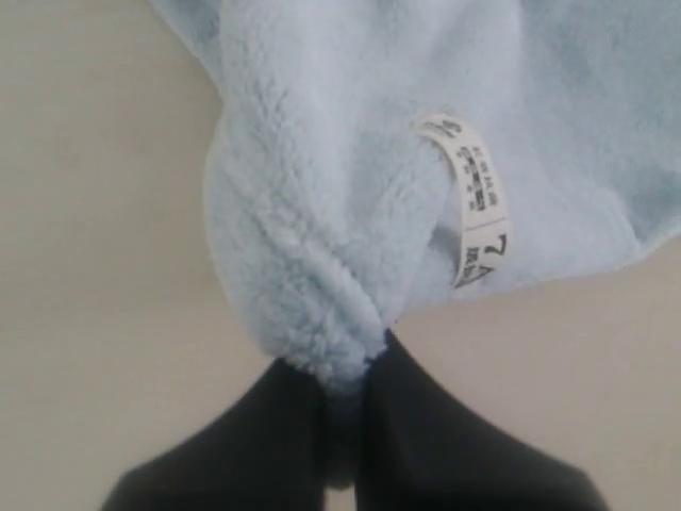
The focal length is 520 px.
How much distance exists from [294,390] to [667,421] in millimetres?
279

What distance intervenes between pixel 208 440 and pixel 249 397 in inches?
0.54

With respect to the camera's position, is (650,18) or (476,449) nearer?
(476,449)

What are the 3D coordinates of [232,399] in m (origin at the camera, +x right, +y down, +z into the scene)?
(-0.047, 0.075, 0.235)

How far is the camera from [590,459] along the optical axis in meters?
0.28

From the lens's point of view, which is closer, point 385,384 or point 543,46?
point 385,384

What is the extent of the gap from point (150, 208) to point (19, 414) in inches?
4.04

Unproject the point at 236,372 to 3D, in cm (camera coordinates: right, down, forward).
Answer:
(-4.5, 6.2, 23.4)

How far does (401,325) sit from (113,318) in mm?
127

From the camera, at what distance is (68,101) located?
20.6 cm

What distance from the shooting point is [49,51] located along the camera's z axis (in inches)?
7.96

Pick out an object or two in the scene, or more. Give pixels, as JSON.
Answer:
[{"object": "label", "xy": [476, 203]}]

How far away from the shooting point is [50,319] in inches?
8.56

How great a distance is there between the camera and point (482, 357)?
255mm

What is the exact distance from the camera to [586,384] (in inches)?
10.53

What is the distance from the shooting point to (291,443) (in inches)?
2.53

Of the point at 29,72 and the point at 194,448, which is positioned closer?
the point at 194,448

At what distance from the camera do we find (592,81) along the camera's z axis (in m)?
0.23
